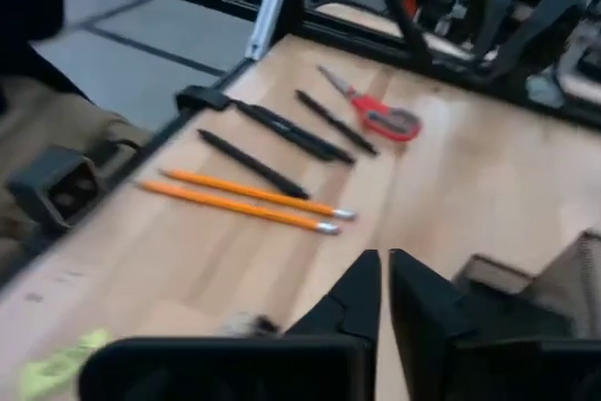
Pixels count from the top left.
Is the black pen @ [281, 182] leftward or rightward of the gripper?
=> left
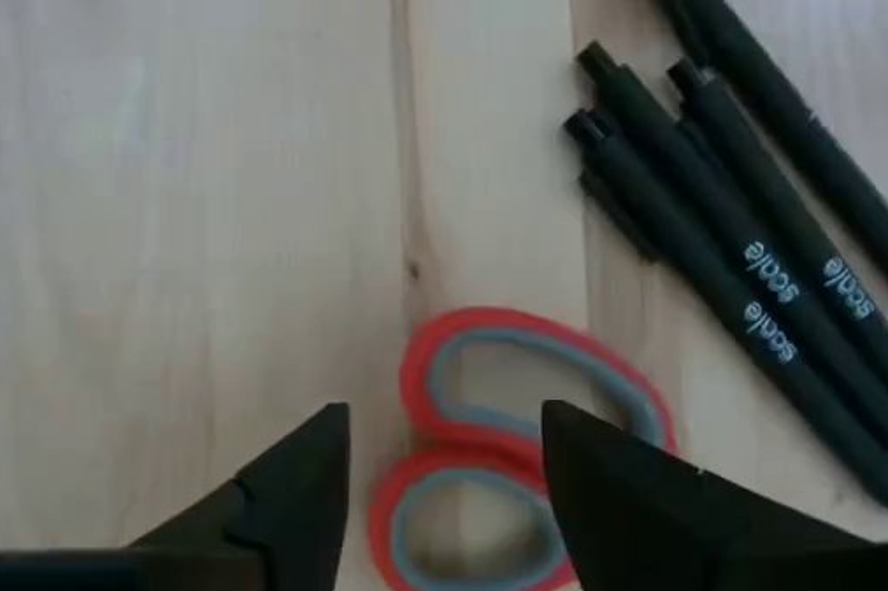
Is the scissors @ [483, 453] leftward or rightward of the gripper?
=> right
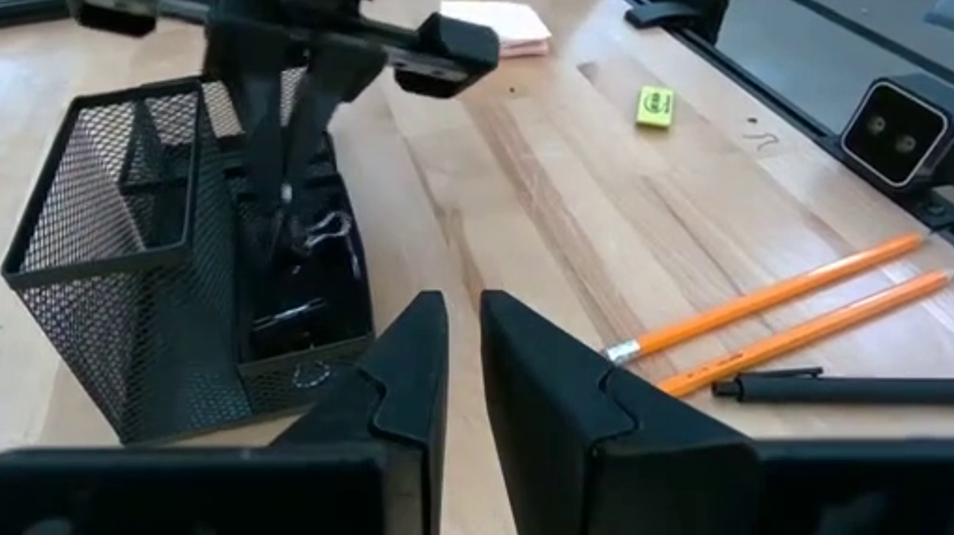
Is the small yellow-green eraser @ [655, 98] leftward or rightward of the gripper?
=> right
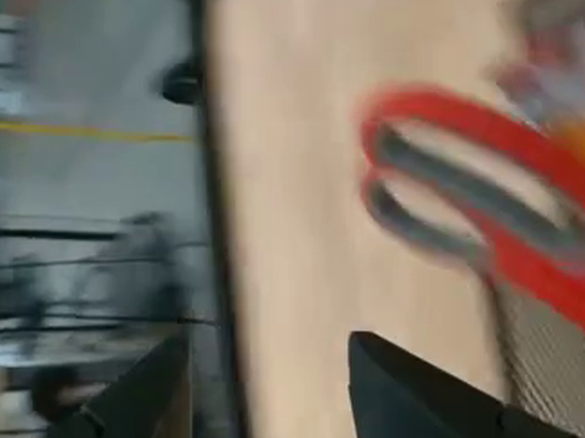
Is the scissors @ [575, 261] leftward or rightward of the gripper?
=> right
